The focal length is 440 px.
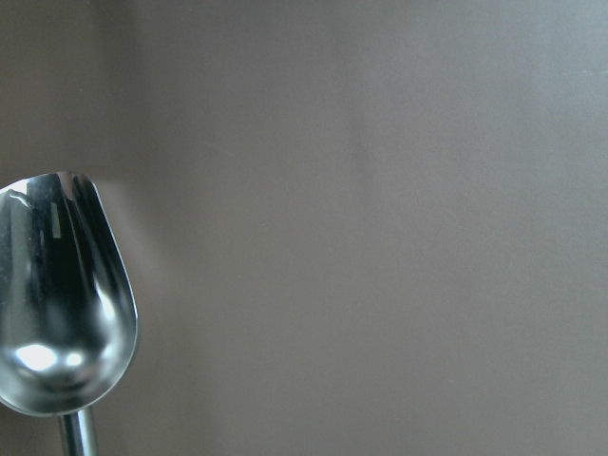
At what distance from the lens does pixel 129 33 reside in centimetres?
29.0

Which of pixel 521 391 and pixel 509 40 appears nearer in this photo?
pixel 509 40

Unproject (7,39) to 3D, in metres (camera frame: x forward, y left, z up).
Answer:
(0.285, 0.194, 0.122)

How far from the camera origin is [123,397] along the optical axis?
30.8 centimetres

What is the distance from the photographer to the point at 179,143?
0.977ft

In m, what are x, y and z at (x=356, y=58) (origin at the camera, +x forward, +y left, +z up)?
(0.302, -0.035, 0.116)

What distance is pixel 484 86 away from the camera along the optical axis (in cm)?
30.9

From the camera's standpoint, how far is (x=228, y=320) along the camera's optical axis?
0.309m

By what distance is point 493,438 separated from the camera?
0.330 m

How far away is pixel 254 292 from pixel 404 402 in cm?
13.8

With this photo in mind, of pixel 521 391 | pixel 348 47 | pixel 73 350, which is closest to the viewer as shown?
pixel 73 350

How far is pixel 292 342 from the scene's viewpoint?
0.314 metres

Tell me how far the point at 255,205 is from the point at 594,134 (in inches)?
9.85

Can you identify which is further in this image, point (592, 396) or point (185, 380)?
point (592, 396)

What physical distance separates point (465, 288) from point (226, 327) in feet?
0.573

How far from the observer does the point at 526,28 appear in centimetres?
30.8

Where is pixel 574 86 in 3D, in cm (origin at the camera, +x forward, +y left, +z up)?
(31.4, -19.3, 10.0)

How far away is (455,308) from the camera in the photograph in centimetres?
32.0

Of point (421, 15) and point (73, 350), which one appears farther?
point (421, 15)

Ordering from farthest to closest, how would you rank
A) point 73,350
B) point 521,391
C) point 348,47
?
1. point 521,391
2. point 348,47
3. point 73,350

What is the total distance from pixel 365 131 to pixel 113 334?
21.3 cm

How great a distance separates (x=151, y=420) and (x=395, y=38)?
0.317 metres

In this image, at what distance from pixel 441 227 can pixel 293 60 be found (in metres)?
0.156
